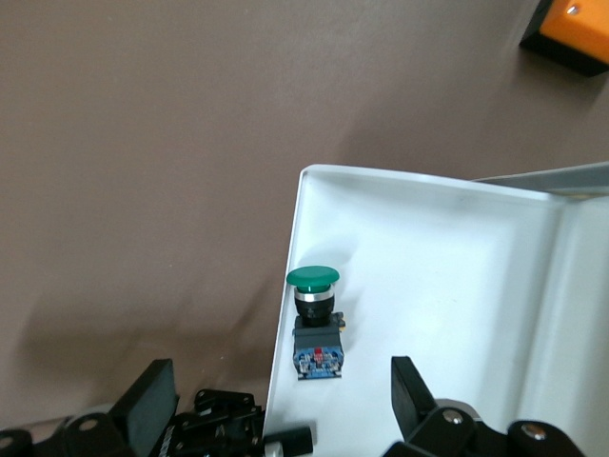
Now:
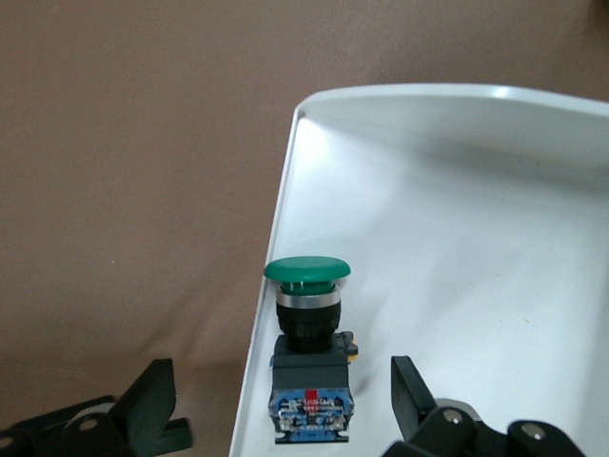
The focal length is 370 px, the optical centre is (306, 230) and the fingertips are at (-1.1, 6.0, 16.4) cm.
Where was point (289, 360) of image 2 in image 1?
[304, 331]
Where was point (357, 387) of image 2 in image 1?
[346, 346]
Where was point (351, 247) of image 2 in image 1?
[341, 254]
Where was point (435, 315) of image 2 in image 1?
[396, 299]
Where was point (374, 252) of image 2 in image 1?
[355, 260]
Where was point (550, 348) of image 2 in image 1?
[473, 316]
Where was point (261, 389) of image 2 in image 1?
[288, 345]
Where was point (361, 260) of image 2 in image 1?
[348, 263]
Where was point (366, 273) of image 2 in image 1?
[350, 274]
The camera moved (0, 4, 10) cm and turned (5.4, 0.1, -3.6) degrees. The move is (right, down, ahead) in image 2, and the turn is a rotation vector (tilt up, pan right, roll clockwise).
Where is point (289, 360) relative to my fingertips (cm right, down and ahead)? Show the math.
Same point in image 1: (304, 331)
Lens distortion: small
Without the rotation = (304, 331) rotated by (-5.4, -0.1, 3.6) degrees = (296, 369)
Disparity in y = 369 - 360 = 9 px, too small to triangulate
Estimated depth: about 16.8 cm
Right of the camera = (x - centre x) * depth / focal length = (289 - 306) * 16.8 / 370 = -0.8 cm
Down from the camera = (y - centre y) * depth / focal length = (360 - 230) * 16.8 / 370 = 5.9 cm
Offset = (right, down, depth) - fingertips = (-0.8, 5.9, 16.8) - (-1.1, 6.0, 16.4) = (0.3, -0.1, 0.4) cm
Between the fingers? yes
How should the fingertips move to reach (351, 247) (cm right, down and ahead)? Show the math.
Same point in image 1: (341, 254)
Lens distortion: small
Without the rotation = (341, 254) rotated by (-5.4, -0.1, 3.6) degrees = (338, 291)
Disparity in y = 291 - 247 = 44 px
Pixels from centre = 291 - 230 = 61 px
Depth = (focal length * move down - pixels from centre * move ahead) / disparity = (370 * 4 - 61 * 10) / 44 = (1480 - 610) / 44 = 870 / 44 = 19.8 cm
Right of the camera = (x - centre x) * depth / focal length = (351 - 306) * 19.8 / 370 = 2.4 cm
Down from the camera = (y - centre y) * depth / focal length = (247 - 230) * 19.8 / 370 = 0.9 cm
Offset = (right, down, depth) - fingertips = (2.4, 0.9, 19.8) - (-1.1, 6.0, 16.4) = (3.5, -5.1, 3.4) cm
Between the fingers? no
